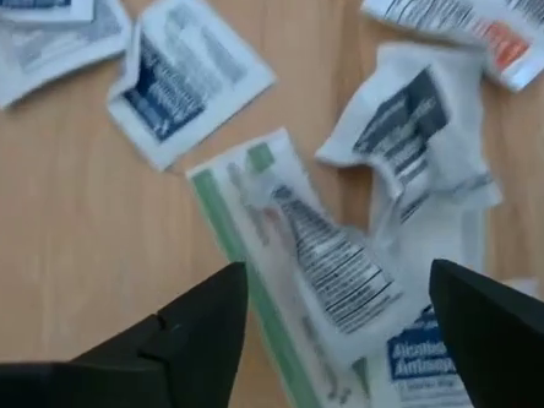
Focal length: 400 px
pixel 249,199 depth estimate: 124 millimetres.
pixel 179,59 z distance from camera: 136 millimetres.
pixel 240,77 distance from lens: 133 millimetres.
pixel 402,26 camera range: 131 millimetres.
